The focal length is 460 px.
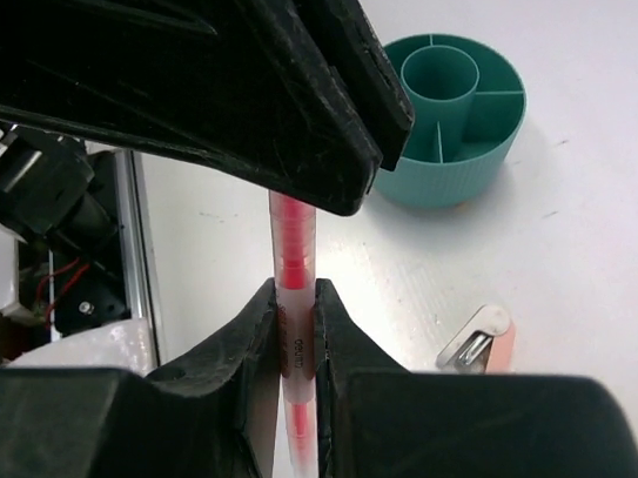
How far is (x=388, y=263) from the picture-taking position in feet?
1.412

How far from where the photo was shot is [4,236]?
482 millimetres

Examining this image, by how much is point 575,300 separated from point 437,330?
0.123m

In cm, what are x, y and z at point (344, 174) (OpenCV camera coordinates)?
(0.4, -1.1, 7.9)

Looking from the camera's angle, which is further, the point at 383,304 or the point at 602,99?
the point at 602,99

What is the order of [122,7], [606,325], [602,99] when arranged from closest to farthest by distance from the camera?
[122,7] < [606,325] < [602,99]

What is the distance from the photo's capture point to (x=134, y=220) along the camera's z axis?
471 mm

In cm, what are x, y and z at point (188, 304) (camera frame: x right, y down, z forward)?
(-12.2, 6.1, 43.1)

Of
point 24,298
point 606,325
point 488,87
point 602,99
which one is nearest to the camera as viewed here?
point 606,325

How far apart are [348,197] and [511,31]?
57.2 cm

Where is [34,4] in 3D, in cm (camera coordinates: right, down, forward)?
(-4.8, -4.0, 7.6)

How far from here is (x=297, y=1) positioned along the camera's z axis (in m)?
0.074

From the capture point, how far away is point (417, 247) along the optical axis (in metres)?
0.434

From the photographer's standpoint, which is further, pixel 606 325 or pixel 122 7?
pixel 606 325

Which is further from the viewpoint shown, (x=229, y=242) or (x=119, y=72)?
(x=229, y=242)

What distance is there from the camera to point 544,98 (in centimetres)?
49.8

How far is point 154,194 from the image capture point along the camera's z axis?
488 mm

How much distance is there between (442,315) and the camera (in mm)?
404

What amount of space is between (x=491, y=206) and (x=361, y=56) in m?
0.401

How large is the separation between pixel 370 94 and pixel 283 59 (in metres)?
0.019

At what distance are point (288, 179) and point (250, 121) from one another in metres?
0.012

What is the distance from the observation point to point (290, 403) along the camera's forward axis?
13.9cm

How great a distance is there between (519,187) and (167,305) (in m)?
0.359
